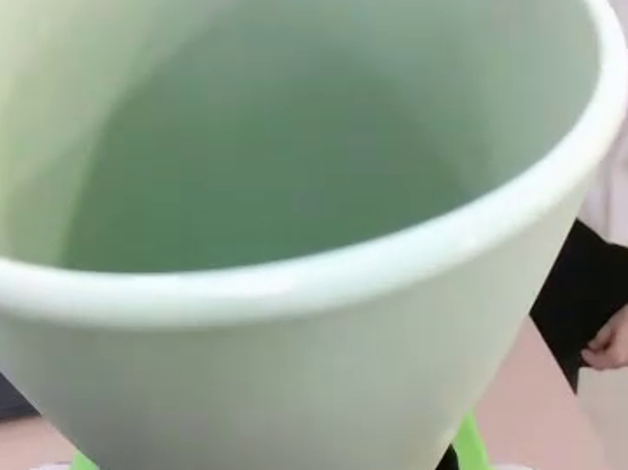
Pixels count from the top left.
Which object lies further away from the lens, pixel (x=324, y=34) or pixel (x=494, y=11)? Answer: pixel (x=324, y=34)
What is the depth value of pixel (x=399, y=84)? Give it in centimetres. No need to be exact. Digits only. Answer: 11
Depth check: is pixel (x=597, y=198) in front of pixel (x=275, y=109) from the camera's point of view? True or false? Answer: false
Camera distance of pixel (x=230, y=53)? Give it in centimetres. No need to be exact. Digits only. Answer: 11
Need depth of pixel (x=83, y=154) from the camera. Give it in centimetres. No need to be exact. Digits only. Answer: 11
For the log: distance between pixel (x=230, y=53) and pixel (x=324, y=34)? Give it in centimetres. No need to be exact. Digits only. Answer: 2
